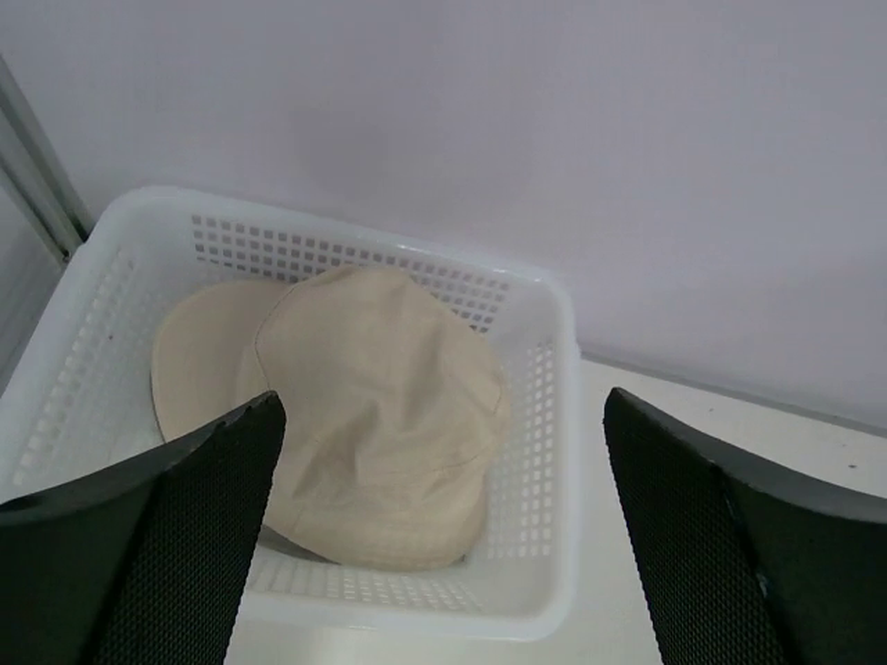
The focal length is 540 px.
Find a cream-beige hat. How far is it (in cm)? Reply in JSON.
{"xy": [390, 388], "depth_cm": 30.3}
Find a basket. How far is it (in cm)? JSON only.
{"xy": [75, 405], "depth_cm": 34.1}
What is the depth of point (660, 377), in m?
0.545
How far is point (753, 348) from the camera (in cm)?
49.7
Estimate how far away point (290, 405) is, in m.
0.288
